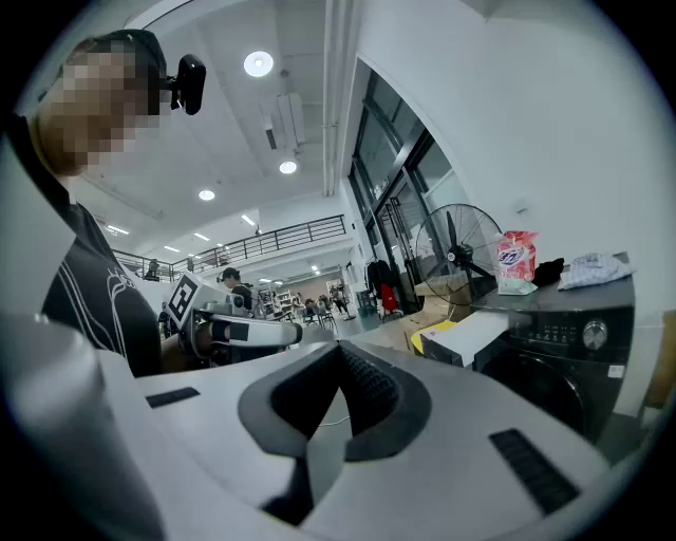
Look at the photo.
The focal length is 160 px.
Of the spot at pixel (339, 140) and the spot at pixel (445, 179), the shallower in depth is the spot at pixel (445, 179).
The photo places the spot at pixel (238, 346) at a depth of 0.5 feet.
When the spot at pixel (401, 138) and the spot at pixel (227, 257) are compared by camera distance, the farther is the spot at pixel (227, 257).
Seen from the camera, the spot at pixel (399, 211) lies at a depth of 9.8 feet.
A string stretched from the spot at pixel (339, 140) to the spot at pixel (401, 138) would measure 7.5 feet.
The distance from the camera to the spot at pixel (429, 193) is 6.6 feet.
